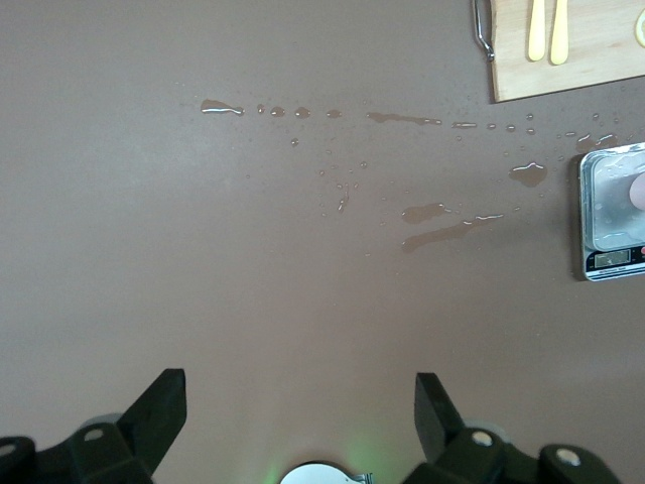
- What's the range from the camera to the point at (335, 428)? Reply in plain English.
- The camera is separated from the point at (335, 428) by 69.5cm.
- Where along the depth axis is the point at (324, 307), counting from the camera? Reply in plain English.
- The depth of the point at (324, 307) is 64.5cm.
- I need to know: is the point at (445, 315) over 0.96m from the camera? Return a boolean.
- false
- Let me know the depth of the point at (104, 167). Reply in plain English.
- From the viewpoint of this photo, the point at (104, 167) is 59.4cm away.
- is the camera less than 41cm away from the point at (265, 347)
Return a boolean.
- false
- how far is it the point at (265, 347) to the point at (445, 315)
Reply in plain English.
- A string stretched from the point at (265, 347) to the point at (445, 315) would measure 30.7cm.
